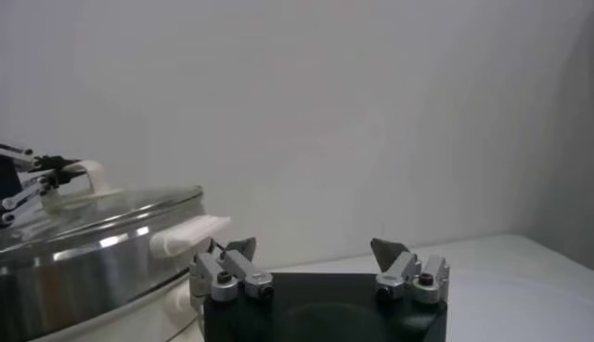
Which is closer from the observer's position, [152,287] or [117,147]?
[152,287]

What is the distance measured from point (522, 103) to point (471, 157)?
0.137 m

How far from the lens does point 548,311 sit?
0.365m

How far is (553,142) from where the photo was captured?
1.948 feet

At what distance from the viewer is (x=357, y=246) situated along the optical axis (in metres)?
0.665

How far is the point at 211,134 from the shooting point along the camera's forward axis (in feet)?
2.213

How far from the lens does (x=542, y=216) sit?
61.5cm

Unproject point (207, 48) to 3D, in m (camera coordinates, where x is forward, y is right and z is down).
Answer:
(0.653, -0.198, -0.268)

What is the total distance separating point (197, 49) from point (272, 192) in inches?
13.63

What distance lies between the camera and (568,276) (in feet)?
1.407

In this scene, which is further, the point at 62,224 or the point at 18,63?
the point at 18,63

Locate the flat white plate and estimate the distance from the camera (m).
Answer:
(520, 298), 0.400 m

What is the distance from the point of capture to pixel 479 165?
24.24 inches

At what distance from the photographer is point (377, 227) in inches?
25.82

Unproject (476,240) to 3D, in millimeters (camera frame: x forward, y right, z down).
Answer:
(613, 353, 131)

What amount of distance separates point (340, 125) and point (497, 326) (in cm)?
42.3

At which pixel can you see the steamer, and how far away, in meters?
(84, 278), 0.253 meters

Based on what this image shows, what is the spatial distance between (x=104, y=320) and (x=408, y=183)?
554 millimetres
